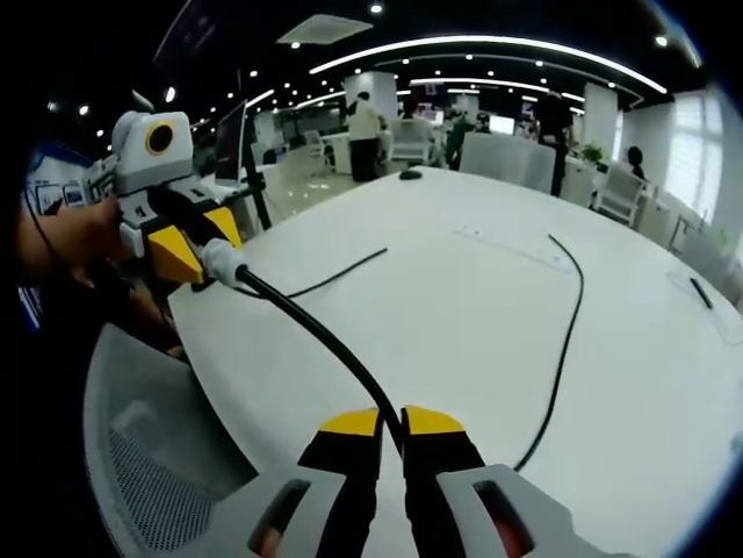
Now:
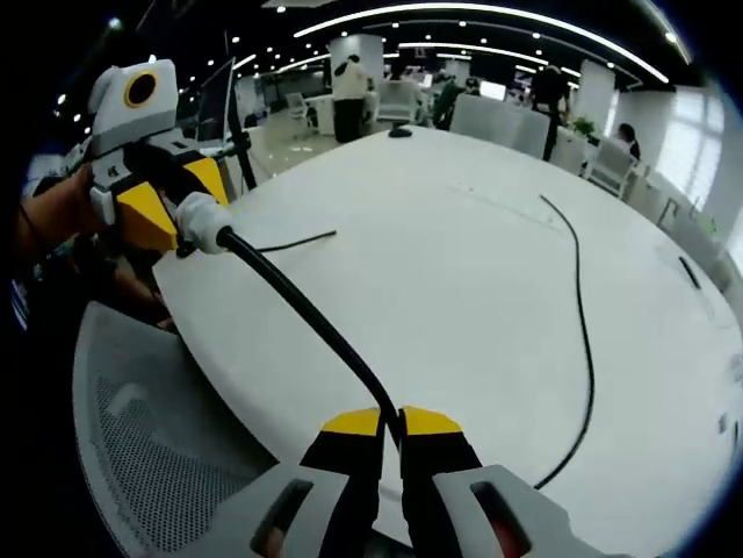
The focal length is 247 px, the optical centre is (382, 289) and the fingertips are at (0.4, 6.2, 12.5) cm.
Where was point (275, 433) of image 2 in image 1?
[273, 448]
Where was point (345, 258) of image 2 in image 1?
[355, 300]
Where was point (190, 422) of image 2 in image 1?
[192, 442]
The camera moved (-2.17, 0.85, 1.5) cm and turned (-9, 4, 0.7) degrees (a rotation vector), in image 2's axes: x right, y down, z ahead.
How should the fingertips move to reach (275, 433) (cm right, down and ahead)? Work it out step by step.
Match in image 1: (273, 448)
Lens distortion: too large to triangulate
Depth by eye ≈ 20.1 cm
Right of the camera ≈ -10.8 cm
Down from the camera ≈ 14.5 cm
Offset = (right, down, depth) − fingertips = (-10.8, 14.5, 20.1) − (0.4, 6.2, 12.5) = (-11.2, 8.3, 7.6) cm
Would closing now pinch that exact spot? no
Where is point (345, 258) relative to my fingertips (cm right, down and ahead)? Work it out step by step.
Match in image 1: (355, 300)
Lens distortion: small
Without the rotation = (355, 300) rotated by (9, -4, -0.7) degrees = (337, 261)
Shift in x = 337 − 345 = -8 px, too small to triangulate
Depth by eye ≈ 36.4 cm
Right of the camera = (x − centre x) × depth ÷ focal length = (345 − 382) × 36.4 ÷ 247 = -5.5 cm
Down from the camera = (y − centre y) × depth ÷ focal length = (258 − 289) × 36.4 ÷ 247 = -4.6 cm
Offset = (right, down, depth) − fingertips = (-5.5, -4.6, 36.4) − (0.4, 6.2, 12.5) = (-5.9, -10.8, 23.9) cm
Would closing now pinch that exact spot? no
